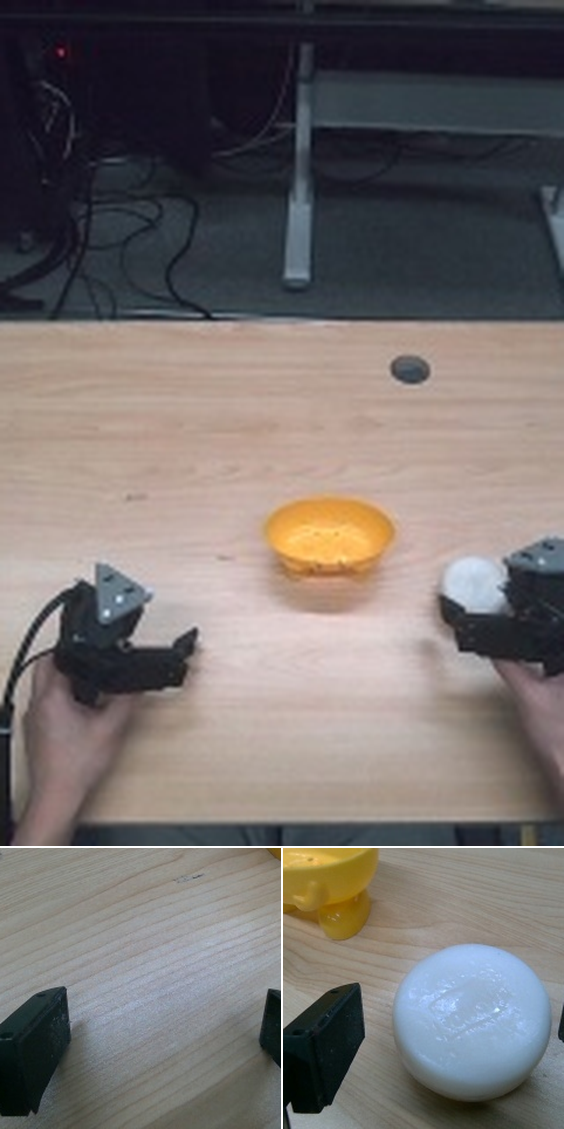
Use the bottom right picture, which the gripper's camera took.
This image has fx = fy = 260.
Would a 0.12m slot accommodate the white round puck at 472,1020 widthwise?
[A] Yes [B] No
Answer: A
